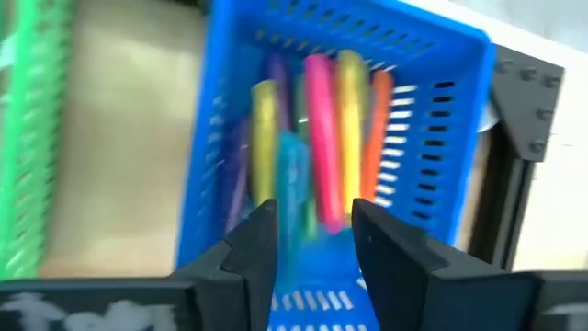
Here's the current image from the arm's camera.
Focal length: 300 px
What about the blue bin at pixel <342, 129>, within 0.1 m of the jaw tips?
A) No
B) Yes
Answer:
B) Yes
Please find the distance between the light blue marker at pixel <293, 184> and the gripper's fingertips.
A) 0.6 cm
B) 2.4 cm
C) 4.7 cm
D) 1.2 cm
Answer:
B) 2.4 cm
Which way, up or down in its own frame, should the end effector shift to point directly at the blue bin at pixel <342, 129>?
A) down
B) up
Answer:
B) up
